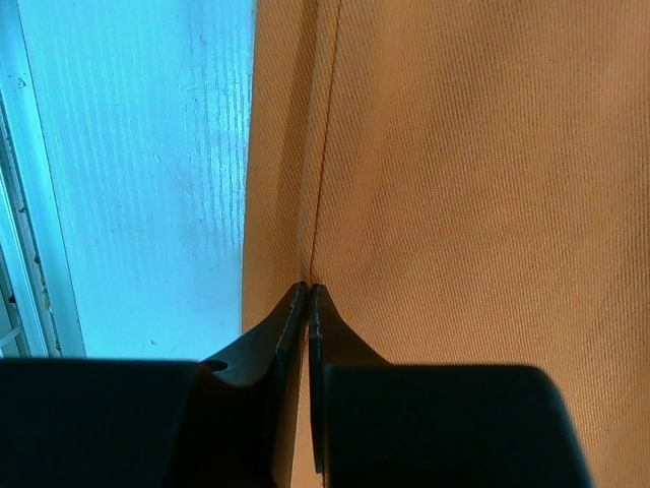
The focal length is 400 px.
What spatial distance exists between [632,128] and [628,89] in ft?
0.044

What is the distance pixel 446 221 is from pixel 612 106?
0.067m

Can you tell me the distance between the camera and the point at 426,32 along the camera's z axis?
0.131 meters

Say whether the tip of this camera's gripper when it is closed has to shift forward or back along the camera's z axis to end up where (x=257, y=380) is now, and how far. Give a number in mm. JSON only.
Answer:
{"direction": "back", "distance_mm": 109}

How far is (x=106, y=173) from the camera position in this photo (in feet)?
0.532

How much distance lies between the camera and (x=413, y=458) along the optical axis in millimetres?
30

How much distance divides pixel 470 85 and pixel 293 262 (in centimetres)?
9.4

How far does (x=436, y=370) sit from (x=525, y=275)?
0.479 ft

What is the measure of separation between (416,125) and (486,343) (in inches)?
3.88

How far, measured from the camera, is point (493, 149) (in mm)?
144

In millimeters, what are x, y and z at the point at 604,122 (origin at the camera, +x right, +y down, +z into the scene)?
(98, -45, 138)

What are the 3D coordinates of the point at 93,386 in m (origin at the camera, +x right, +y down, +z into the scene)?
(-0.019, 0.011, 0.032)

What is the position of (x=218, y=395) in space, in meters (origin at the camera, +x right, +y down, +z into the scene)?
(-0.010, 0.013, 0.036)

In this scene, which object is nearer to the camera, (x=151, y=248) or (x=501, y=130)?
(x=501, y=130)

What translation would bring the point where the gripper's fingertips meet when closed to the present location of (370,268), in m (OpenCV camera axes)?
(0.025, -0.009, 0.015)

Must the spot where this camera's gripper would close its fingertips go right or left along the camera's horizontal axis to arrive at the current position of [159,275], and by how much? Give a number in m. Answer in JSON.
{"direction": "left", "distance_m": 0.069}

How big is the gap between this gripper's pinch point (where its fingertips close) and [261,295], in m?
0.035

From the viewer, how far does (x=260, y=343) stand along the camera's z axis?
0.294ft

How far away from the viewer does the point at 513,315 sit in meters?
0.168

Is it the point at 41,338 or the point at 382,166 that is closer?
the point at 382,166

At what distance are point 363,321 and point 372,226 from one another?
44mm

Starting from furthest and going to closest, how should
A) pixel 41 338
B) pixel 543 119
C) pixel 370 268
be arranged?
pixel 41 338
pixel 370 268
pixel 543 119

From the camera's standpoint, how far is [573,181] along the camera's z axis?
147 mm

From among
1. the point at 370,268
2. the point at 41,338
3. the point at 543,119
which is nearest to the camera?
the point at 543,119

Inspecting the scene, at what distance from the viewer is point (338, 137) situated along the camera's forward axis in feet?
0.468

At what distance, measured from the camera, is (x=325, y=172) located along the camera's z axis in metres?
0.147

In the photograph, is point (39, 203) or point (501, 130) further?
point (39, 203)
